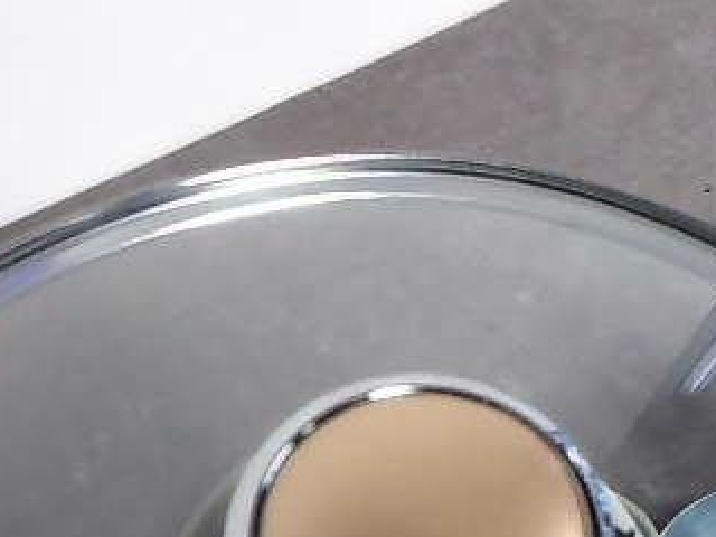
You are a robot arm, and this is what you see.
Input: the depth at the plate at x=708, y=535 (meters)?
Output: 0.552 meters.
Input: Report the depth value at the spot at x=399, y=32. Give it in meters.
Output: 0.937 meters.
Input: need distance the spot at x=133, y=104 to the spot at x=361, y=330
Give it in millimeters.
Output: 313 millimeters.
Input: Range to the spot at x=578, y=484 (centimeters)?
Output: 10.6 centimeters.
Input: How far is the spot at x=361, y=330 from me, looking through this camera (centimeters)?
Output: 60.2 centimeters.
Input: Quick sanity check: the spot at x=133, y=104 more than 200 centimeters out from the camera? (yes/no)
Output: No.
